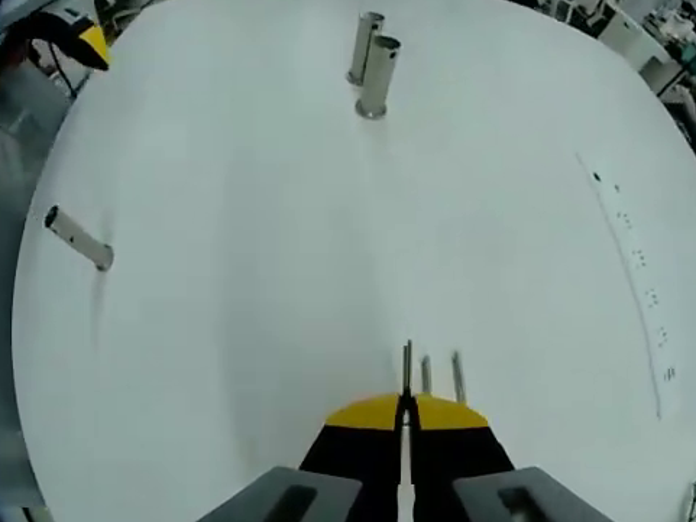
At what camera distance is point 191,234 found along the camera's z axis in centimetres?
17.9

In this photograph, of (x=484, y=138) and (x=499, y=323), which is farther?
(x=484, y=138)

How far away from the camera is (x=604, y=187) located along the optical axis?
22.8cm

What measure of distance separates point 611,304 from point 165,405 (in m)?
0.328

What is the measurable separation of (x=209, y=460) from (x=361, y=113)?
0.258 m

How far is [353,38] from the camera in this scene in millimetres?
267

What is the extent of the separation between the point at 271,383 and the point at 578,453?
0.213 meters

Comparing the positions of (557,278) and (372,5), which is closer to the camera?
(557,278)

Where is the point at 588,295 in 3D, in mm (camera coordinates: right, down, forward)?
(183, 27, 183)

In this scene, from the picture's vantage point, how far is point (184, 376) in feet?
0.492

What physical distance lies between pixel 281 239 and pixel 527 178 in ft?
0.648

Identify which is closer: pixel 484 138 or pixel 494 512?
pixel 494 512

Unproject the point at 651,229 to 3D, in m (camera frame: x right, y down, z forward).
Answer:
(0.338, -0.037, 0.218)

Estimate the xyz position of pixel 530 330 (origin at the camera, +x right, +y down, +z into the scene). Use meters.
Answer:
(0.117, 0.046, 0.172)

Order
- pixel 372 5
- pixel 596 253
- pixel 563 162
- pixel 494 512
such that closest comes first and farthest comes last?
pixel 494 512 → pixel 596 253 → pixel 563 162 → pixel 372 5

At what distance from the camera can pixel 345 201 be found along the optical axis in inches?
7.64

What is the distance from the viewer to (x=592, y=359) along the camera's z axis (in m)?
0.165

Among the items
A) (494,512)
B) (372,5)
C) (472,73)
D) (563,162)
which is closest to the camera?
(494,512)

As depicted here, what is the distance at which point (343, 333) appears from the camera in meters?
0.166

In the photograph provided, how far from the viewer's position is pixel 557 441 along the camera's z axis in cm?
14.4

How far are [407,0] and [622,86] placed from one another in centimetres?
46.7

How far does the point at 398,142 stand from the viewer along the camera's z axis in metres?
0.216

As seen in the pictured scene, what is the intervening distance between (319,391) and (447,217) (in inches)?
5.32
